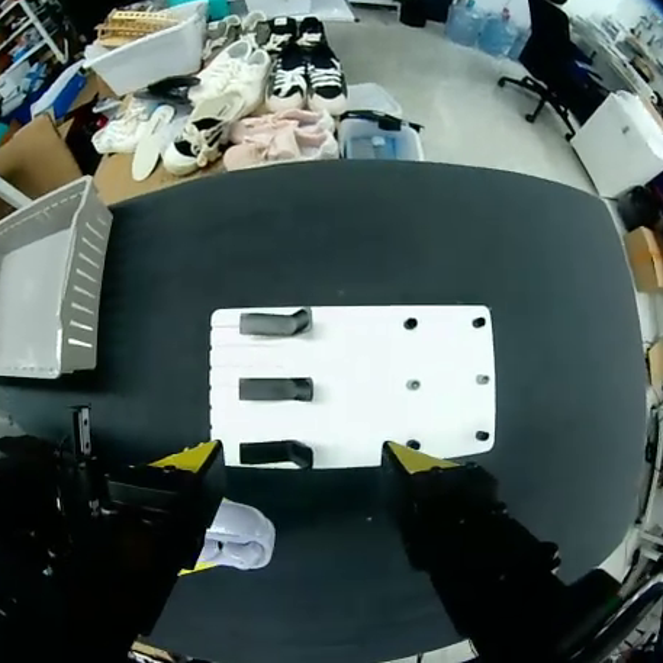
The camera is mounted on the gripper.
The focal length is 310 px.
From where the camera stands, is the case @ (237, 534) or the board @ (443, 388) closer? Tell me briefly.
The nearer to the camera, of the case @ (237, 534) and the board @ (443, 388), is the case.

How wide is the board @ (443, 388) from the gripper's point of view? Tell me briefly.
The estimated width of the board @ (443, 388) is 16.1 centimeters.

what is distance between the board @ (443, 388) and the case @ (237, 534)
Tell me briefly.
Measured in 3D, the distance from the board @ (443, 388) to the case @ (237, 534) is 24.1 centimeters.

